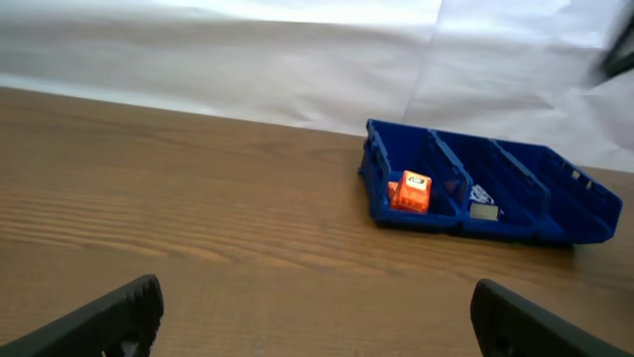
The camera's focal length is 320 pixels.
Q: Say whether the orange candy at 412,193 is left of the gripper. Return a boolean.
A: False
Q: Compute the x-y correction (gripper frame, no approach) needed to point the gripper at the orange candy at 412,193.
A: Right: 10.7 centimetres, then down: 11.6 centimetres.
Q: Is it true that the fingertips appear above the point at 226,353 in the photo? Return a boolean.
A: True.
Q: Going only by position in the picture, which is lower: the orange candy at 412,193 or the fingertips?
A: The fingertips.
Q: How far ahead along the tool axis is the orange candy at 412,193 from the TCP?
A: Approximately 27.8 centimetres.
